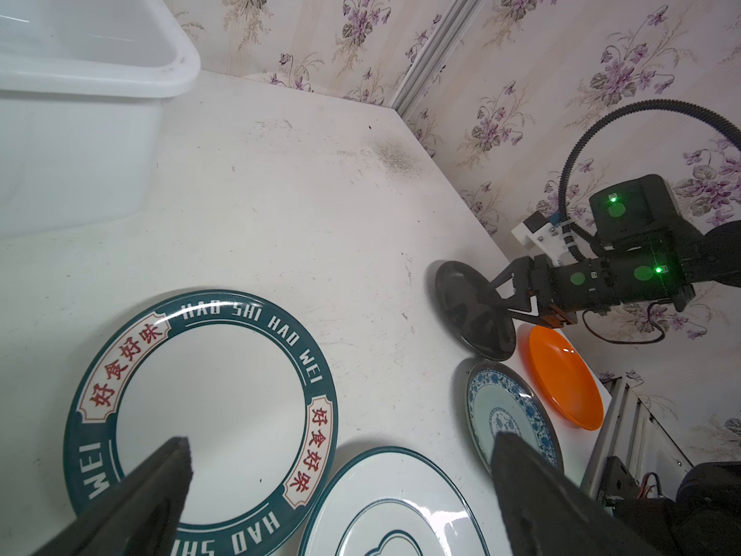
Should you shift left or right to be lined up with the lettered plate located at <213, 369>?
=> left
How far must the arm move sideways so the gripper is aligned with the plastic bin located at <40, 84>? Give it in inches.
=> left: 5.5 inches
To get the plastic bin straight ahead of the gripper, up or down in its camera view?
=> up
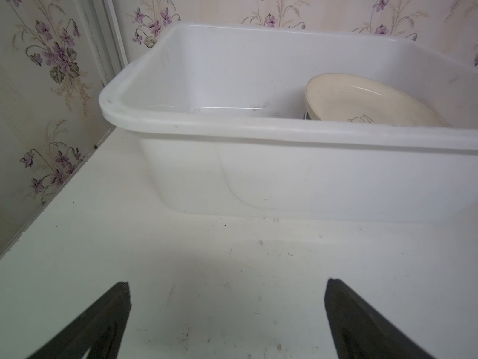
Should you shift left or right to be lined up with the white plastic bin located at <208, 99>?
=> left
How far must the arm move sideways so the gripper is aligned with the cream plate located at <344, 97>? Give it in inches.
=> right: 7.3 inches
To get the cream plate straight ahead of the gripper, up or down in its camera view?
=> up
